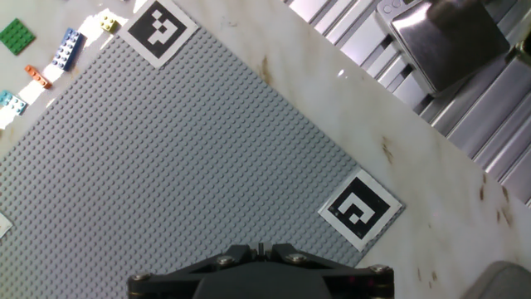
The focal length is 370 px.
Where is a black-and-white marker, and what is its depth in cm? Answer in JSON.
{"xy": [362, 207], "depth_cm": 42.6}
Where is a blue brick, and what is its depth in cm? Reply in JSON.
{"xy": [72, 40], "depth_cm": 43.9}
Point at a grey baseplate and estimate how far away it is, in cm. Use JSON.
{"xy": [170, 165], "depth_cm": 43.1}
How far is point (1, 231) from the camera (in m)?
0.43
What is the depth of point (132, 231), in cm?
42.6
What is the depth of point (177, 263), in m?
0.42
